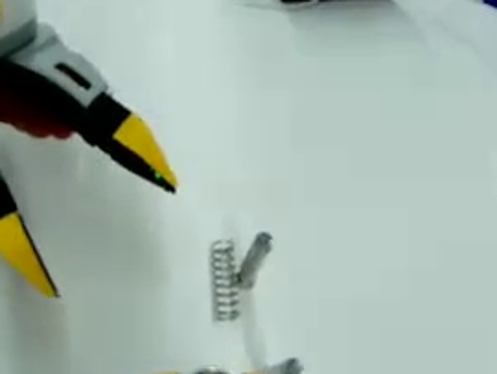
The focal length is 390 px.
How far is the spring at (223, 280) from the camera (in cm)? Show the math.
Physical size ≈ 5.5 cm
Edge pixels: (221, 240), (226, 321)
Size in pixels = √((226 − 221)² + (321 − 240)²) = 81 px
Depth = focal length × physical size / size in pixels = 390 × 5.5 / 81 = 26.5 cm
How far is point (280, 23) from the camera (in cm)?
43.9
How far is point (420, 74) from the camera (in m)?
0.42
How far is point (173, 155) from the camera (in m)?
0.31
